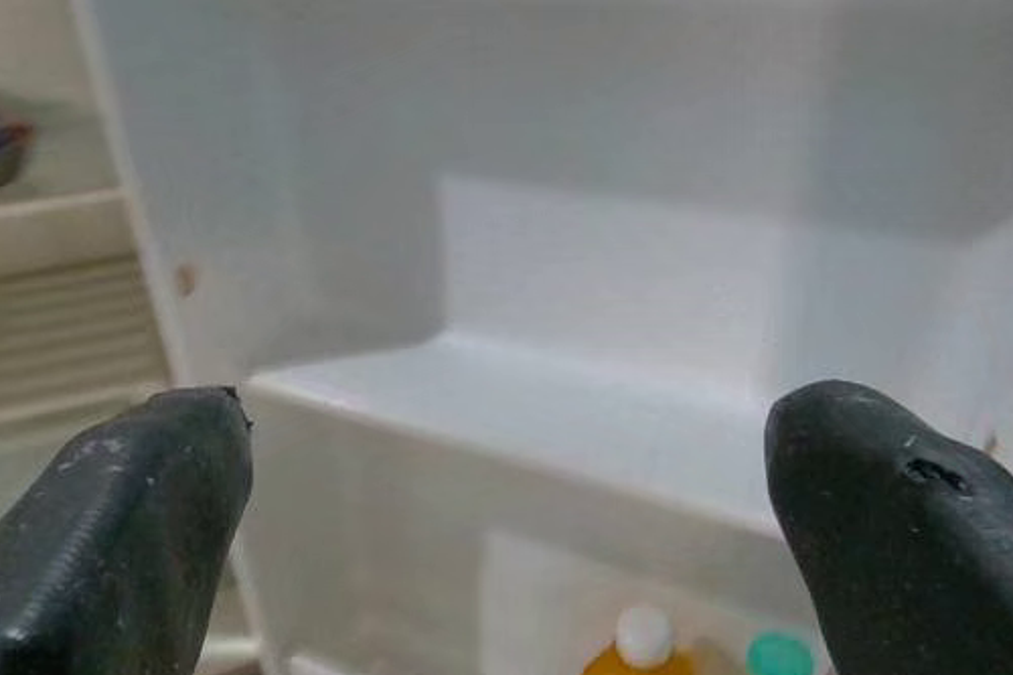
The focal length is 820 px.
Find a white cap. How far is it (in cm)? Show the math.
Pixel: (645, 633)
Edges: (645, 605), (645, 667)
Apparent size = 667 − 605 = 62 px
Real size ≈ 3.6 cm
Depth = focal length × real size / apparent size = 820 × 3.6 / 62 = 47.6 cm
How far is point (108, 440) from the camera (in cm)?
7.5
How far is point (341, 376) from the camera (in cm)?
42.7
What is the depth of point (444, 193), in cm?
40.9
